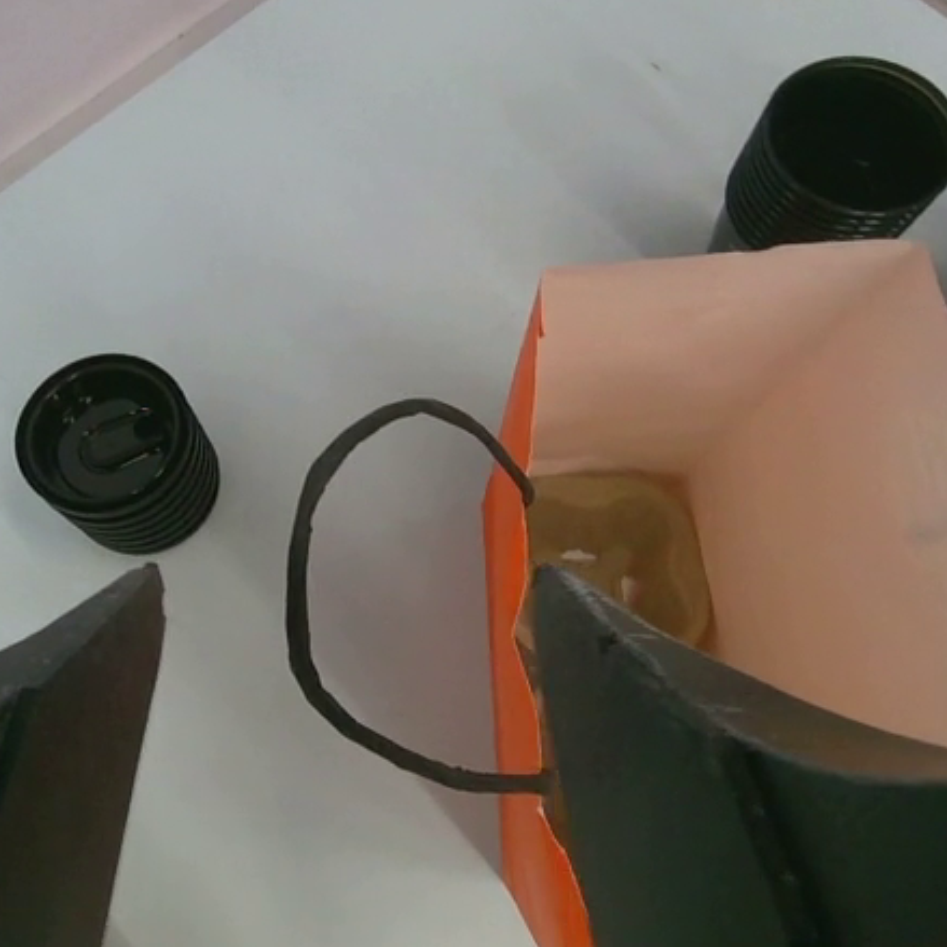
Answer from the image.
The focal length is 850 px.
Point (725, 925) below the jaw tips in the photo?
Yes.
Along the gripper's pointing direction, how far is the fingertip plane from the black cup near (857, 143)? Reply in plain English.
Approximately 325 mm.
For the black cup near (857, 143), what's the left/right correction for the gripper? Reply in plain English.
My estimate is 262 mm to the right.
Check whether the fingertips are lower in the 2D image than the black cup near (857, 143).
Yes.
